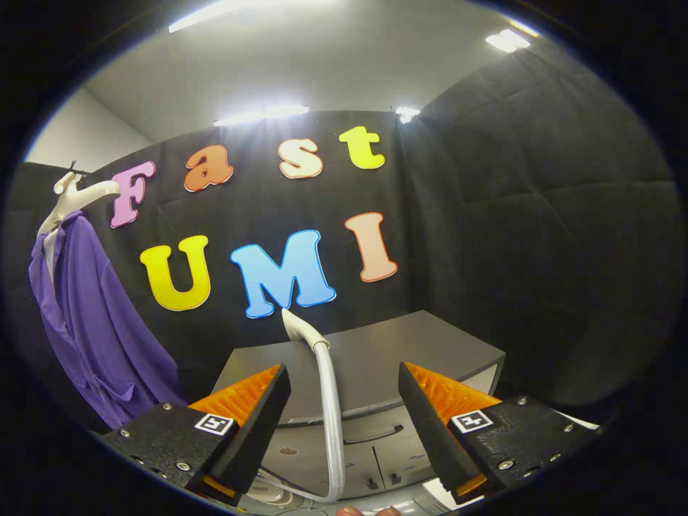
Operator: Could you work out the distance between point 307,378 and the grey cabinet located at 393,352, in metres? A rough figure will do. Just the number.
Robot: 0.18
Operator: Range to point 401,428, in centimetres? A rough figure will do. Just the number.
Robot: 27
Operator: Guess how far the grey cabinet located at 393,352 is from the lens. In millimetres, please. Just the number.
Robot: 423
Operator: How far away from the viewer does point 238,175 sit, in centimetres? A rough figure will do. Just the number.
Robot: 87
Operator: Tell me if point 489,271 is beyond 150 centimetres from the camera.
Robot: no
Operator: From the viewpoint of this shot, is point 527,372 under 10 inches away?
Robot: no
